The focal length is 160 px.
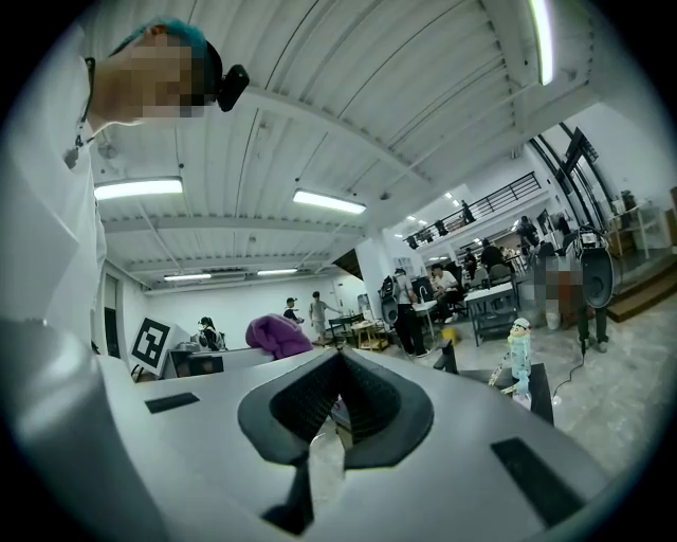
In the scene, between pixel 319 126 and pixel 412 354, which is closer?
pixel 319 126

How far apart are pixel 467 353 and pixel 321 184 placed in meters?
3.345

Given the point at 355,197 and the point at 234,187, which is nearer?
the point at 234,187

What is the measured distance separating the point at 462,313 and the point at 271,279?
5018mm

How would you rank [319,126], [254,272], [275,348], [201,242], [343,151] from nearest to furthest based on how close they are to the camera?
[275,348]
[319,126]
[343,151]
[201,242]
[254,272]

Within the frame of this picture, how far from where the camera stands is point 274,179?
1.893 metres

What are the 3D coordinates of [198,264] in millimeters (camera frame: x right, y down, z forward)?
(-3303, -79, 3078)

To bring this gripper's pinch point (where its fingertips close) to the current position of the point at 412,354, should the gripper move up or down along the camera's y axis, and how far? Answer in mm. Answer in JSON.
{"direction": "down", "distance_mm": 1410}

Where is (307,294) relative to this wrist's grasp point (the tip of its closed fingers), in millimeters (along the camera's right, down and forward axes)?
(-988, 858, 5081)

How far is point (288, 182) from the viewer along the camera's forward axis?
6.624 ft

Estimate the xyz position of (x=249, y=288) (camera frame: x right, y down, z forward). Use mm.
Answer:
(-2663, 637, 4432)

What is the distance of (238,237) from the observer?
2931 millimetres

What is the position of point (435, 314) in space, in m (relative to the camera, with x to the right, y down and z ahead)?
(2.001, 0.970, 2.875)

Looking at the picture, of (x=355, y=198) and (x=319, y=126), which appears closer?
(x=319, y=126)

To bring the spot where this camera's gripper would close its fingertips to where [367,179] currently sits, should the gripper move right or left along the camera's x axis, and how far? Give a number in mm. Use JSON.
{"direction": "right", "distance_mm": 492}

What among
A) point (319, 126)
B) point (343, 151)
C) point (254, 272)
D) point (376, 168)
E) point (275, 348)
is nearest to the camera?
point (275, 348)

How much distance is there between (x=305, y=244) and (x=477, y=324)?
4.100 m

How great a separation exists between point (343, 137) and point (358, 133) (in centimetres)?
19.4

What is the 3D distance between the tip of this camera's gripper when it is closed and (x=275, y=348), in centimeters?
9.8

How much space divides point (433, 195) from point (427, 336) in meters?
2.741

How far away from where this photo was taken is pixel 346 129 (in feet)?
4.206

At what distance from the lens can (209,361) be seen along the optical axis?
0.137 meters

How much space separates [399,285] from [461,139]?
8.424 ft

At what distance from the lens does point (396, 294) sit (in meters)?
2.531

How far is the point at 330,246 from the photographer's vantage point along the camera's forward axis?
4.668 m

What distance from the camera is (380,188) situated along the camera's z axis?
8.590 ft

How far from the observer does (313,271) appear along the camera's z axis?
16.832ft
